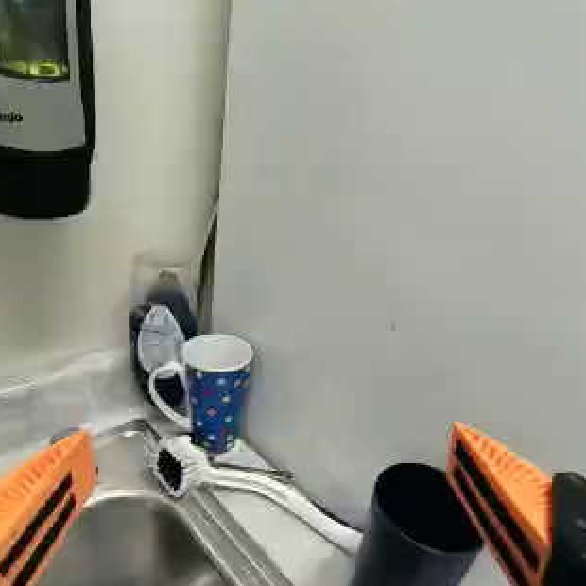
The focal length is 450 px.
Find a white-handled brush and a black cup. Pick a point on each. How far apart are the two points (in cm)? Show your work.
White-handled brush: at (180, 467), depth ≈ 52.8 cm
Black cup: at (411, 569), depth ≈ 33.6 cm
Offset across the image ≈ 21.0 cm
Depth offset = 52.8 − 33.6 = 19.2 cm
Distance = √(offset across the image² + depth offset²) = √(21.0² + 19.2²) = 28.5 cm
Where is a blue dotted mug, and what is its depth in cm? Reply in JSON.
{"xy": [214, 367], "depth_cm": 55.2}
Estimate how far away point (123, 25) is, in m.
0.47
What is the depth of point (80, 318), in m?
0.59
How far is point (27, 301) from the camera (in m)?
0.53
